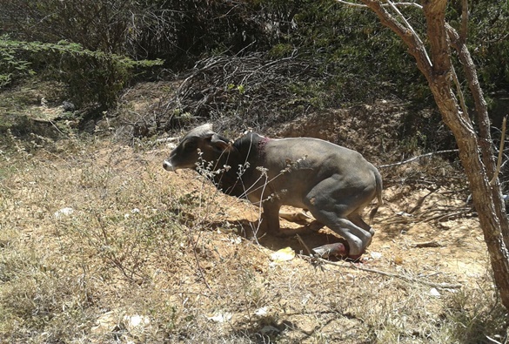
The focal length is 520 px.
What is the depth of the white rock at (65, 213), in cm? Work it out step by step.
Edge pixels: (54, 214), (74, 210)
Real size: about 19.3 cm
Apparent size = sqrt((74 - 54)^2 + (214 - 210)^2) = 20 px
Distance = focal length * real size / apparent size = 520 * 19.3 / 20 = 501.8 cm
